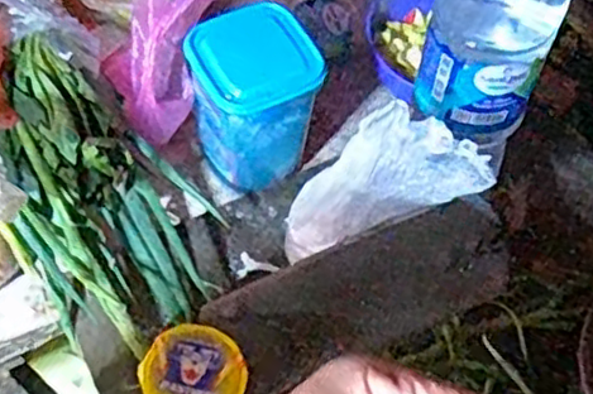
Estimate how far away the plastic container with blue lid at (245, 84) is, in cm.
71.4
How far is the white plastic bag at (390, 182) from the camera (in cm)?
56.9
